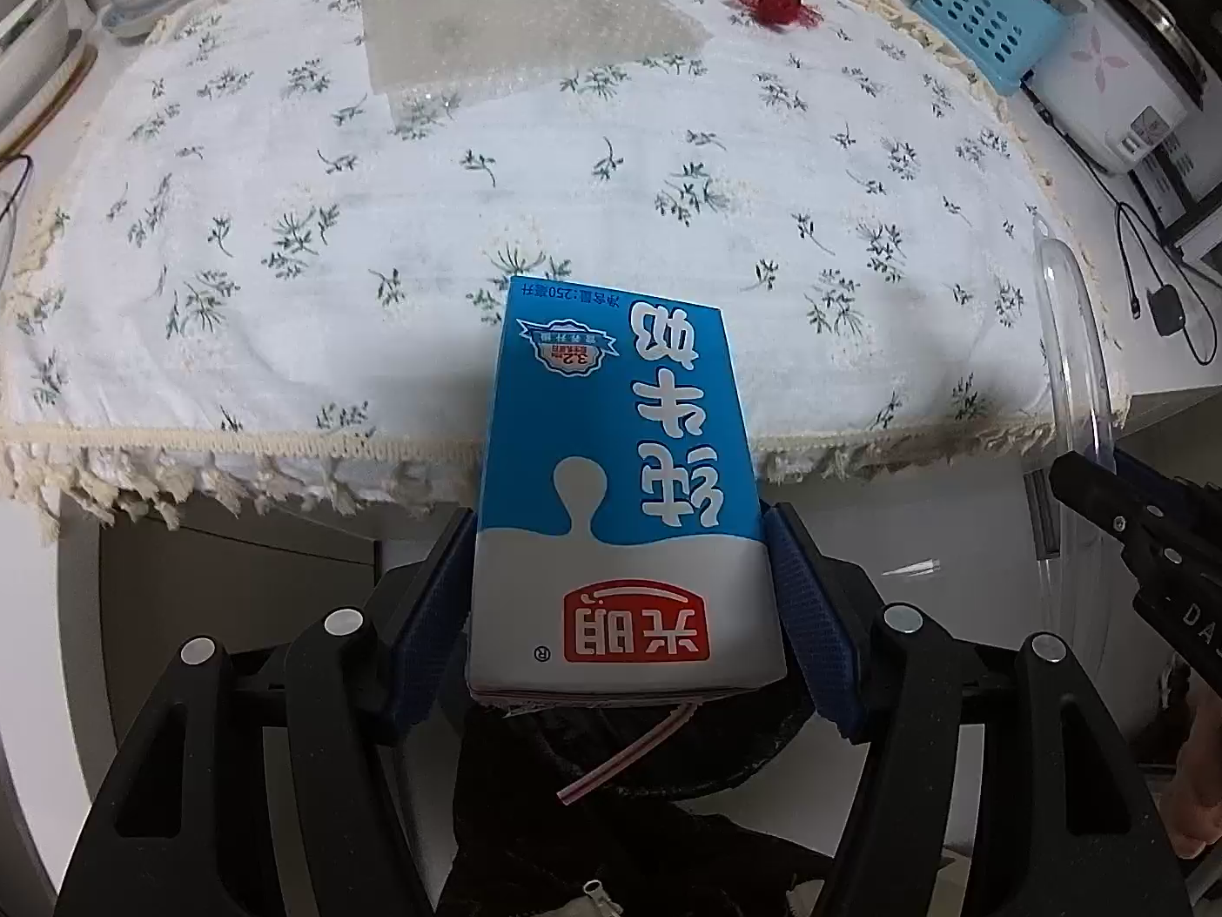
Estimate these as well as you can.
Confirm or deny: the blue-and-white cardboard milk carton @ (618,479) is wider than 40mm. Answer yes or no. Yes
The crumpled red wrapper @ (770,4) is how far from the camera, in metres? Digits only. 0.338
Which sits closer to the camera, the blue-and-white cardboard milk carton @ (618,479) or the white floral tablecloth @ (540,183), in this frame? blue-and-white cardboard milk carton
